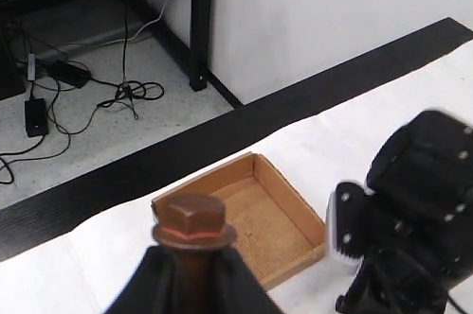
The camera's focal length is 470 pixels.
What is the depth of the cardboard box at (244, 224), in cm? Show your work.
Physical size ≈ 16.1 cm
Opposite edges: (201, 175), (291, 276)
Apparent size = √((291 - 201)² + (276 - 175)²) = 135 px
Distance = focal length × physical size / apparent size = 470 × 16.1 / 135 = 56.1 cm
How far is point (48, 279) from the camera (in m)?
0.54
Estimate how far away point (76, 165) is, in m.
1.56
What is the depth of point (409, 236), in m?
0.35
